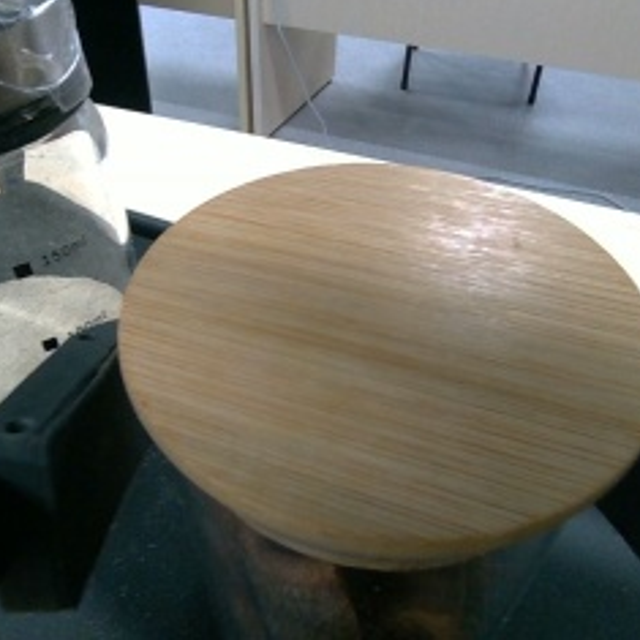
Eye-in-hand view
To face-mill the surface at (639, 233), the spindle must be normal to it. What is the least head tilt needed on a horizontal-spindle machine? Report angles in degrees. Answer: 90°
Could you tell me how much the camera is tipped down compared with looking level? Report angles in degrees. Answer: 43°
